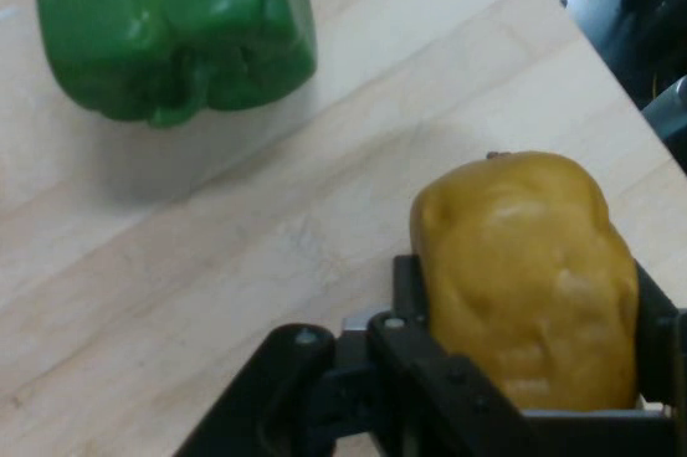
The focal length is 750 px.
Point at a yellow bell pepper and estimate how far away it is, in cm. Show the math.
Location: (532, 283)
Endpoints: (428, 295), (634, 274)
Span in the image = √((634 − 428)² + (295 − 274)²) = 207 px
Real span ≈ 4.3 cm
Distance from the camera = focal length × real span ÷ span in the image = 750 × 4.3 ÷ 207 = 15.6 cm
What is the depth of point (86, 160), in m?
0.235
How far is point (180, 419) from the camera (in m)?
0.223
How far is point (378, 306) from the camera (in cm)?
22.9
